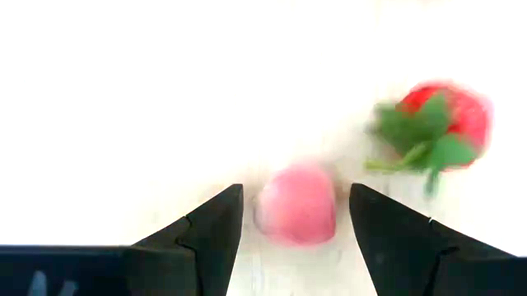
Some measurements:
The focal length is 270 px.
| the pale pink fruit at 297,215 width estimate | 3.0 centimeters |
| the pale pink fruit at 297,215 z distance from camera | 9.5 centimeters |
